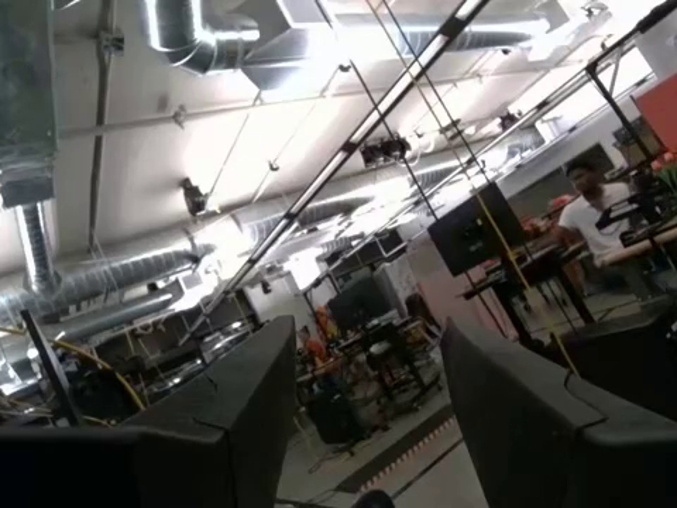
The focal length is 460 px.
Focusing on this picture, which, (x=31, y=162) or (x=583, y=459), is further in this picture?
(x=31, y=162)

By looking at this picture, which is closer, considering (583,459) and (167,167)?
(583,459)

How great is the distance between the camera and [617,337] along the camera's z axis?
2021 millimetres

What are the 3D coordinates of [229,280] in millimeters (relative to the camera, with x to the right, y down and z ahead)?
(-1308, 313, 5472)

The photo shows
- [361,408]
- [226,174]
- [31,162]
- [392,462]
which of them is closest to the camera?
[31,162]

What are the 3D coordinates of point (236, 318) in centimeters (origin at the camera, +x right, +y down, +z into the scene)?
(-123.7, 77.7, 552.7)

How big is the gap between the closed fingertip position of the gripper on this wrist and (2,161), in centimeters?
278.9

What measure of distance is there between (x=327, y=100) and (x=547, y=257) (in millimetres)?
2373

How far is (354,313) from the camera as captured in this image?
16.613ft

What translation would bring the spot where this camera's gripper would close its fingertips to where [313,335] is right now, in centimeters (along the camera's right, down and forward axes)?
(-30.1, 93.9, 530.4)

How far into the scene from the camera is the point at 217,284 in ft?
18.064

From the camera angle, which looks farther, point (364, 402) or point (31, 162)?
point (364, 402)

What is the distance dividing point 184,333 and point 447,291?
10.143ft

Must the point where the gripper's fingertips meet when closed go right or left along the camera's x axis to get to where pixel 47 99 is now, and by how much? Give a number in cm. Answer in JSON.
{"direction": "left", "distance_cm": 135.0}

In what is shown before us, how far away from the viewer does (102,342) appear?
478.0cm

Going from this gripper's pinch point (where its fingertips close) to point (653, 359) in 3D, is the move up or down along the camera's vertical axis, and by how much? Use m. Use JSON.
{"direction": "down", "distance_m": 0.423}

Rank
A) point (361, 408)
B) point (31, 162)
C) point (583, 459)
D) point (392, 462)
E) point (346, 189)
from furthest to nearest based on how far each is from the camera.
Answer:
point (346, 189) → point (361, 408) → point (392, 462) → point (31, 162) → point (583, 459)

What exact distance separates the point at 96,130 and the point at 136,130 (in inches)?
10.96

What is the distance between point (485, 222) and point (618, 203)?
74.6 cm

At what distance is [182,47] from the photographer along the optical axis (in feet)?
7.094

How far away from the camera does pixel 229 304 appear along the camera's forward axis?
5577 mm

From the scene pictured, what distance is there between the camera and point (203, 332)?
5404 millimetres

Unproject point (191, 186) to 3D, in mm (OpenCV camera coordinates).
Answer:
(-1373, -623, 4250)

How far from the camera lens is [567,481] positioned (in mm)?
61

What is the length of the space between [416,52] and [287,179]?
7.463 ft

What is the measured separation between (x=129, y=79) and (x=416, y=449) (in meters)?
3.316

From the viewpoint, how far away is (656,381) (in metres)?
1.935
